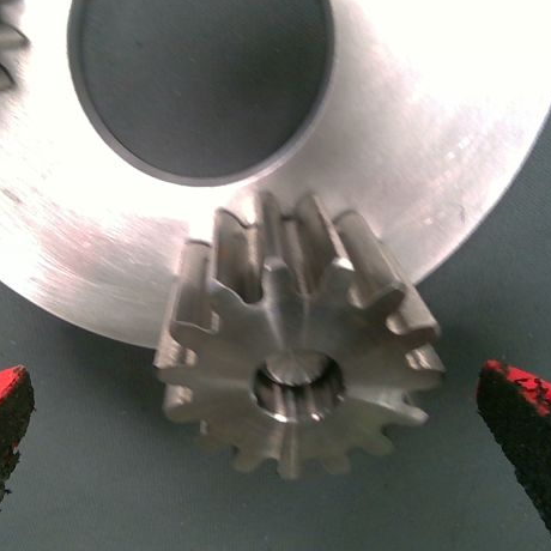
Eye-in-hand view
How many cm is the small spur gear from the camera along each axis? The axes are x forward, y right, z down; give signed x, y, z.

(8.2, 1.4, 1.7)

